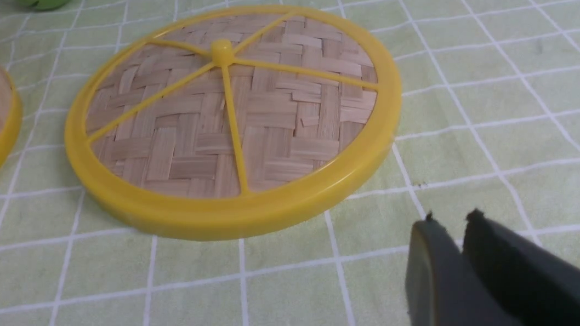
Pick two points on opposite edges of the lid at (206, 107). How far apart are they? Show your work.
Real span ≈ 20.3 cm
Edge pixels: (84, 124), (398, 83)
Apparent span = √((398 − 84)² + (124 − 83)²) = 317 px
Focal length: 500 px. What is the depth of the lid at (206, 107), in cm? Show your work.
Distance = focal length × real span / apparent span = 500 × 20.3 / 317 = 32.0 cm
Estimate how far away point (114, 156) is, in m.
0.30
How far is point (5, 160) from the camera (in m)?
0.34
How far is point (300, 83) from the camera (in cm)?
30.9
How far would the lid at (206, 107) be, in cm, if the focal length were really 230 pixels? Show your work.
Distance = focal length × real span / apparent span = 230 × 20.3 / 317 = 14.7 cm
